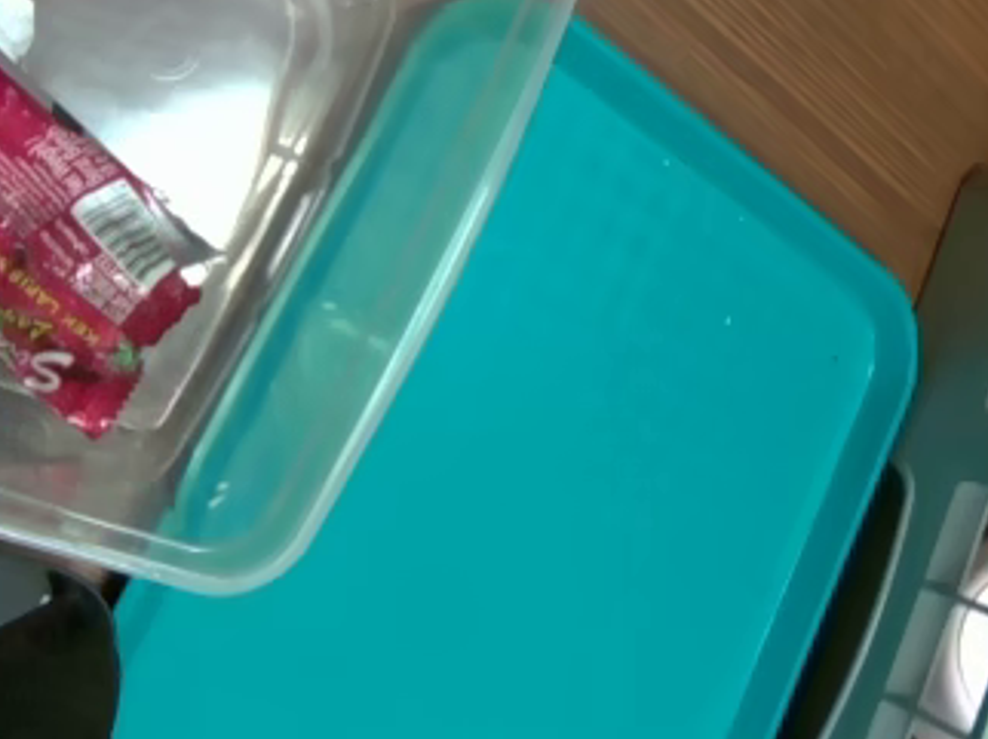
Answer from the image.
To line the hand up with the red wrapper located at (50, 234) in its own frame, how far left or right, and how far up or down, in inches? The gripper should go 5.7 in left and 1.1 in down.
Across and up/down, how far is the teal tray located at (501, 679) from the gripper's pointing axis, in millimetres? To center the teal tray located at (501, 679) on the tool axis, the gripper moves 37 mm left and 229 mm down.
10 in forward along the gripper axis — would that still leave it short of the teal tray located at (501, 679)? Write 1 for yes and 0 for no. 0
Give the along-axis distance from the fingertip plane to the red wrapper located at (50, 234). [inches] Approx. 6.7 in.
